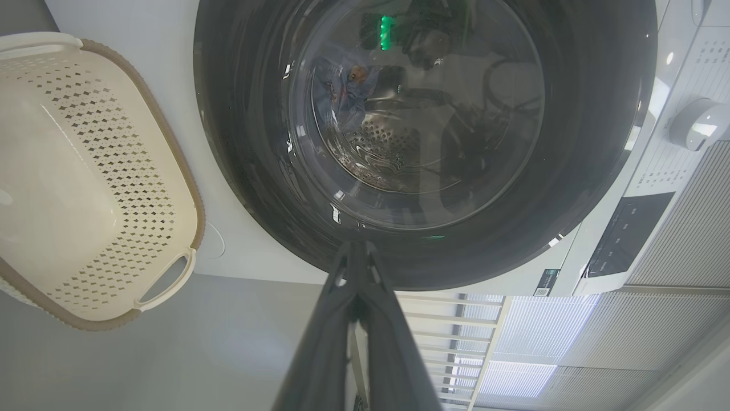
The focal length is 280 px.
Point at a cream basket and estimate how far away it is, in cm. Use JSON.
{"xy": [102, 220], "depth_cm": 41.0}
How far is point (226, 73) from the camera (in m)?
0.291
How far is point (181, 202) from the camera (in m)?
0.422
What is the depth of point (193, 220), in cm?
42.6
